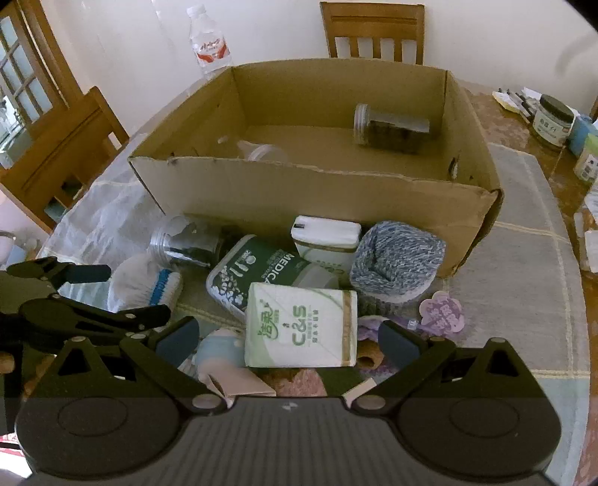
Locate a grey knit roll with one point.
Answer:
(398, 261)

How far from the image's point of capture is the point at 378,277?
0.151 metres

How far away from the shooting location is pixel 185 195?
0.221 m

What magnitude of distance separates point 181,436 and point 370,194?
0.150 metres

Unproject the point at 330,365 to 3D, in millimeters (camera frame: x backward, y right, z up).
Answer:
(-145, 22, -59)

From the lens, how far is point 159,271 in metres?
0.235

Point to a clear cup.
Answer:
[263, 151]

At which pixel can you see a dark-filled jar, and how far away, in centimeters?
(391, 125), 27.8 centimeters

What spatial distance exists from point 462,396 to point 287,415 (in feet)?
0.136

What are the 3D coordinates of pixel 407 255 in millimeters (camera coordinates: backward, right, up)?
(-143, 64, 1)

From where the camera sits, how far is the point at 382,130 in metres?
0.285

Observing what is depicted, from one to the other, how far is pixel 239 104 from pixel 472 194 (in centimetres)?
33.7

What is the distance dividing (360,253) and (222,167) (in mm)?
105

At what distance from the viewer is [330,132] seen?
34.2 centimetres

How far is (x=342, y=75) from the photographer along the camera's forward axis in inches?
10.99

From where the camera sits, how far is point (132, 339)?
0.269 ft

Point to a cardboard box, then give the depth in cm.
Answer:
[321,194], 16.9 cm

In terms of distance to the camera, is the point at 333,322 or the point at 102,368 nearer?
the point at 102,368

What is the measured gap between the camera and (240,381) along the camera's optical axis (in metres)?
0.139

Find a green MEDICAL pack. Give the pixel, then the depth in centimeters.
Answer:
(258, 274), 19.6 centimeters

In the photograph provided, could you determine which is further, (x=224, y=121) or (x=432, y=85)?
(x=224, y=121)
